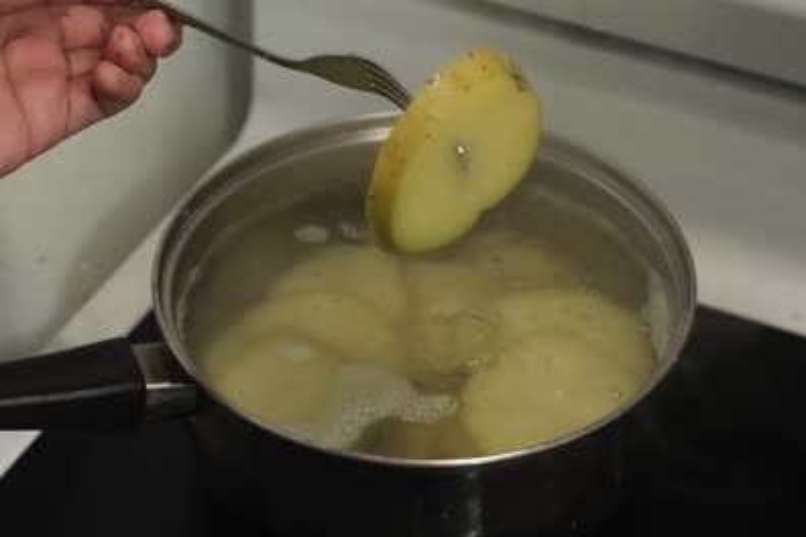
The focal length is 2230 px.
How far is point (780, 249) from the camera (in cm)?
87.3
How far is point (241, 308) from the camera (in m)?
0.79
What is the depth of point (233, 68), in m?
0.95
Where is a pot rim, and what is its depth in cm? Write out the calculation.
Location: (383, 125)
Endpoints: (155, 263), (697, 304)
Span in pixels = √((697 − 155)² + (304 − 263)²) = 544 px
True span ≈ 19.4 cm
Depth = focal length × true span ÷ span in pixels = 2230 × 19.4 ÷ 544 = 79.5 cm
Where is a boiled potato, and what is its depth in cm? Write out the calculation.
Location: (454, 153)
Endpoints: (387, 247), (517, 66)
Span in pixels = √((517 − 387)² + (247 − 66)²) = 223 px
True span ≈ 7.2 cm
Depth = focal length × true span ÷ span in pixels = 2230 × 7.2 ÷ 223 = 72.0 cm
